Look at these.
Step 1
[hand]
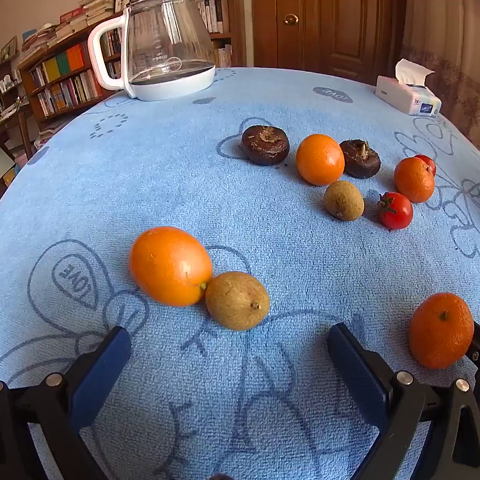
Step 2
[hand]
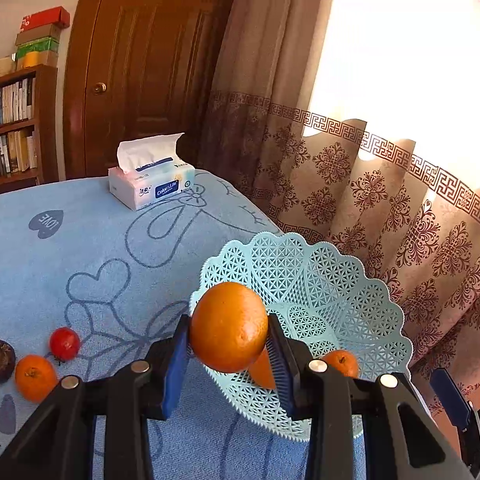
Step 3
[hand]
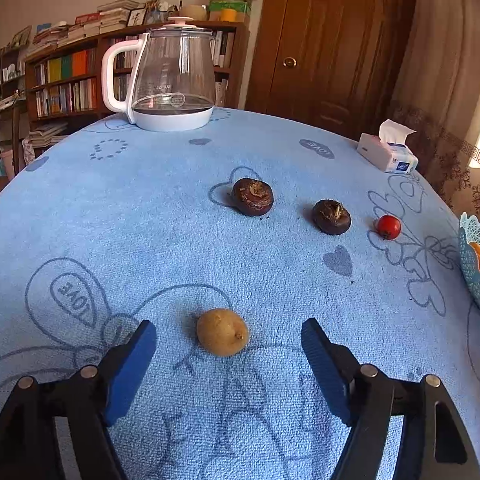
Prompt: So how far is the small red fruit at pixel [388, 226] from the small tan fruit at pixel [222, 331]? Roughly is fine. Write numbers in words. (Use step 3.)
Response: two hundred nineteen millimetres

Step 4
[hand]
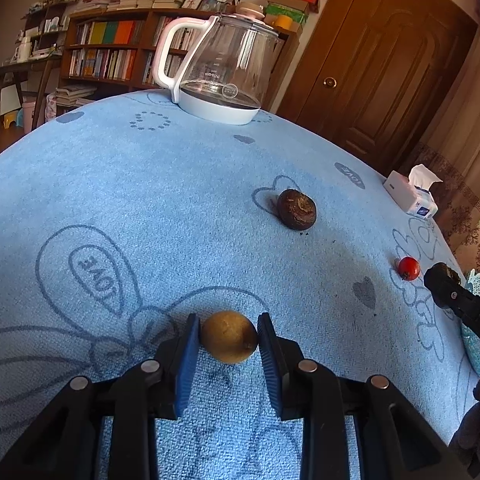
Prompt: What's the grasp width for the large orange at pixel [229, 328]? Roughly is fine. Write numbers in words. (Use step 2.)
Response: thirty-seven millimetres

